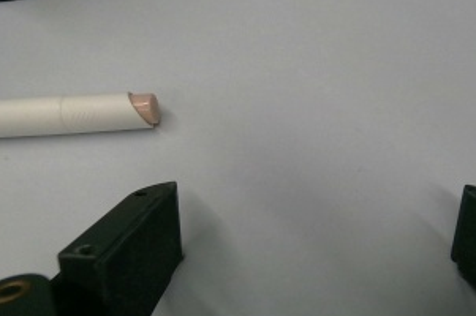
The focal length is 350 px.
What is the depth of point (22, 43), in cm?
14.0
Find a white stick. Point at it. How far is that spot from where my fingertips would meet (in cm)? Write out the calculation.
Where the fingertips would meet: at (309, 195), depth ≈ 11.2 cm
White stick: at (60, 116), depth ≈ 11.0 cm
Forward = object depth - fingertip depth = 11.0 - 11.2 = -0.2 cm
Right of the fingertips ≈ -8.0 cm
Down from the fingertips ≈ -2.6 cm
Distance = sqrt(forward^2 + right^2 + down^2) = sqrt((-0.2)^2 + (-8.0)^2 + (-2.6)^2) = 8.4 cm
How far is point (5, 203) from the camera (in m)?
0.11
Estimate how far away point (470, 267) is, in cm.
8.5
